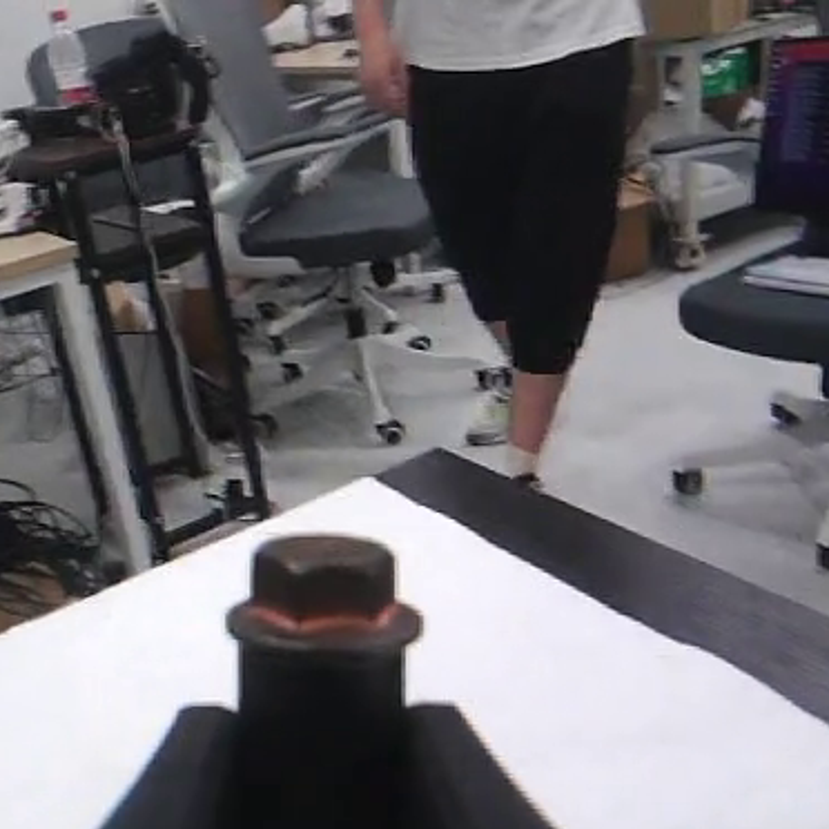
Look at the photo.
Input: depth from camera for the coppery bolt at 308,578
Use centimetres. No need to be exact. Reply in plain English.
Output: Around 11 cm.
